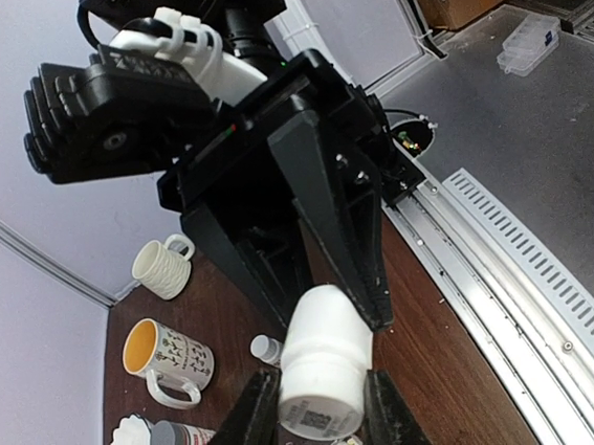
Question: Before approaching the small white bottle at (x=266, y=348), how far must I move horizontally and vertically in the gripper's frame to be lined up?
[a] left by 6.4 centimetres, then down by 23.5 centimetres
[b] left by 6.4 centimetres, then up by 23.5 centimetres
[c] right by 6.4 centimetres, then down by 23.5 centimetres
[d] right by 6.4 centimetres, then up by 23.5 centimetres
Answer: [a]

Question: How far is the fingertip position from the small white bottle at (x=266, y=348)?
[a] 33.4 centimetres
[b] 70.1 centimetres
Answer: [a]

